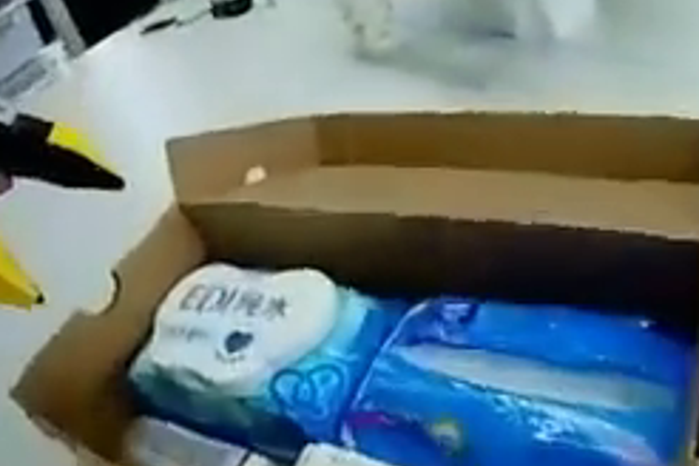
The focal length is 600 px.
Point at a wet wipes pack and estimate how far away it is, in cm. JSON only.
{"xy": [257, 359], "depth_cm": 25.8}
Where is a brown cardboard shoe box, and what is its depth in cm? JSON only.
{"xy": [490, 237], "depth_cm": 24.7}
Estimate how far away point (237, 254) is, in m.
0.346
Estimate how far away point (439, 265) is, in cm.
26.9
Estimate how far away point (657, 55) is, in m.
0.476
